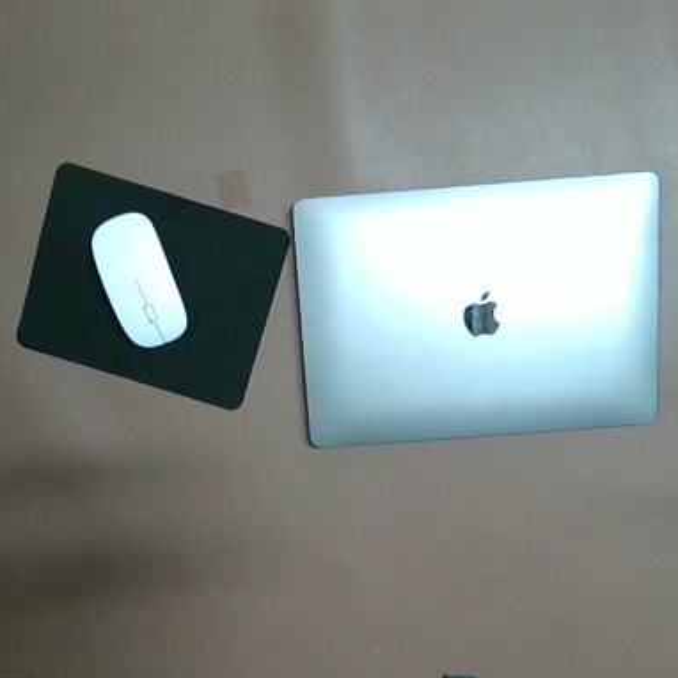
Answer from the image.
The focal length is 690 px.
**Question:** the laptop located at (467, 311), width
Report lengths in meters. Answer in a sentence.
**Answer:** The laptop located at (467, 311) is approximately 0.210 m in width.

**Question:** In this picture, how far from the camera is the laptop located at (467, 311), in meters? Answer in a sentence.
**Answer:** The z-distance from the camera to the laptop located at (467, 311) is 0.584 m.

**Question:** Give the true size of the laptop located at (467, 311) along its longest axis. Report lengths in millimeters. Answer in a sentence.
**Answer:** The estimate for the length of the laptop located at (467, 311) is 303 mm.

